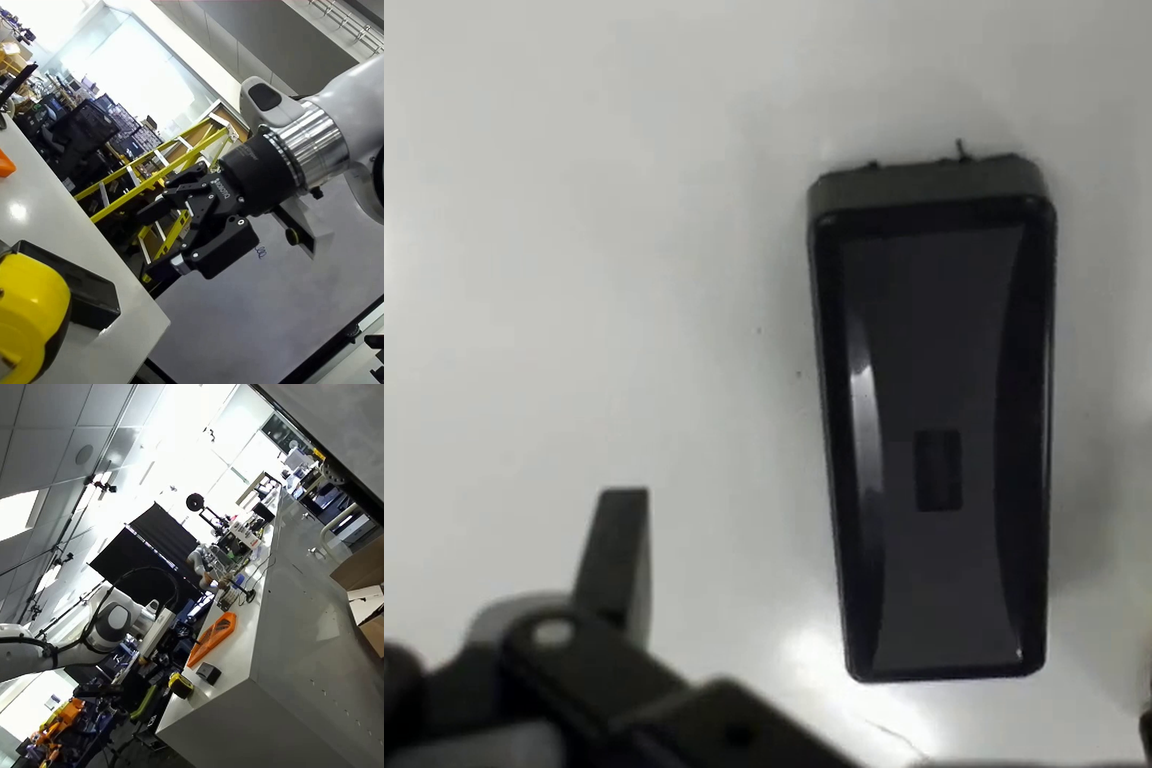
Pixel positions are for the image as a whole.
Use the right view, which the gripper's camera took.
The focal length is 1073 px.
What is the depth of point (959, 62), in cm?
21.6
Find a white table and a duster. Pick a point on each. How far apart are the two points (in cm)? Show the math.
White table: at (447, 248), depth ≈ 24.7 cm
Duster: at (938, 423), depth ≈ 22.9 cm
Difference in the image plane ≈ 11.6 cm
Depth difference = 24.7 - 22.9 = 1.8 cm
Distance = sqrt(difference in the image plane^2 + depth difference^2) = sqrt(11.6^2 + 1.8^2) = 11.7 cm
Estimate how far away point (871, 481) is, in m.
0.239
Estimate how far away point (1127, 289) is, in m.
0.237
